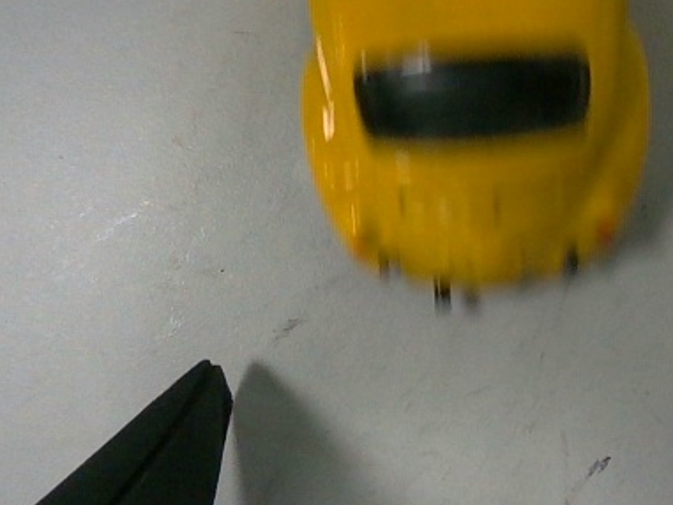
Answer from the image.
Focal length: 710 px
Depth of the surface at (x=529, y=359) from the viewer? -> Depth: 10.5 centimetres.
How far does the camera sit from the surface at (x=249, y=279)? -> Approximately 10.8 centimetres.
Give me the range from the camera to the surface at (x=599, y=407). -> 10.4 centimetres from the camera.
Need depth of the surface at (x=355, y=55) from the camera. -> It's about 8.2 centimetres away.
